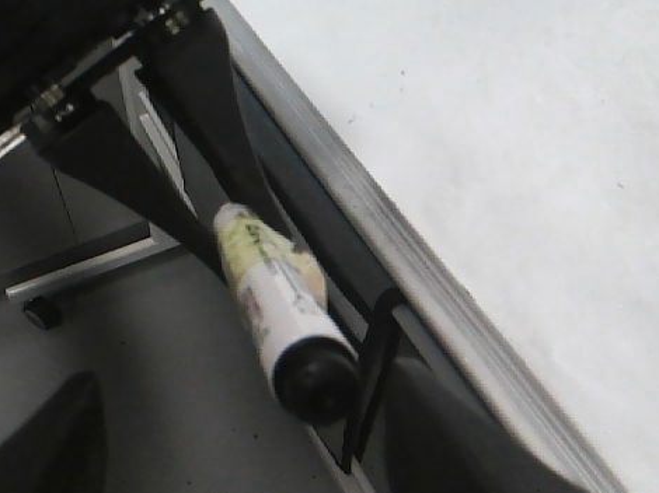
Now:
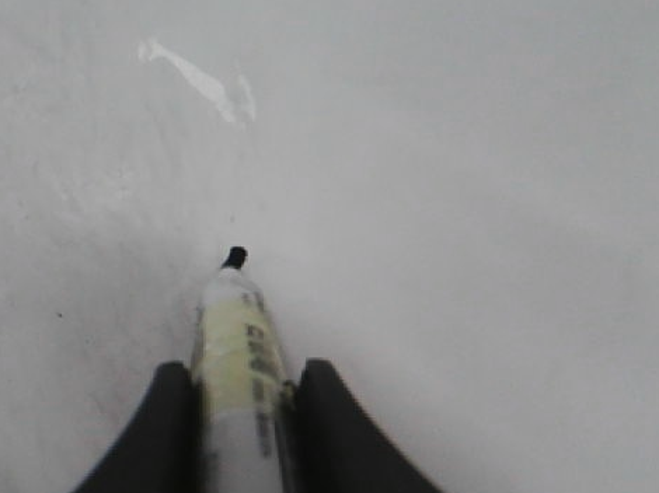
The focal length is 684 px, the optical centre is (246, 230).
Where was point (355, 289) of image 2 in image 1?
out of view
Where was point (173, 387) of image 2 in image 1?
on the gripper
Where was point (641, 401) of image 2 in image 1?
out of view
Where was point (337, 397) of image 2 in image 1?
on the gripper
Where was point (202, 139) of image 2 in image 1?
out of view
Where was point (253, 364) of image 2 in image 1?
moved
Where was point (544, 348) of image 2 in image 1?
out of view
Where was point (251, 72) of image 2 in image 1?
out of view
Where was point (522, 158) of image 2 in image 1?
out of view
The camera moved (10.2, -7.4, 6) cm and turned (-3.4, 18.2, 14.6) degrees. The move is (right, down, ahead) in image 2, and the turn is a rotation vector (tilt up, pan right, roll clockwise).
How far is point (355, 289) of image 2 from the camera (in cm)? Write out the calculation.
In image 1: out of view, so can't triangulate
Depth by eye: about 16.5 cm
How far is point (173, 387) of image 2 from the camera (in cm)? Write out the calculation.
In image 1: it moves with the camera, so can't triangulate
Depth by eye: about 10.3 cm
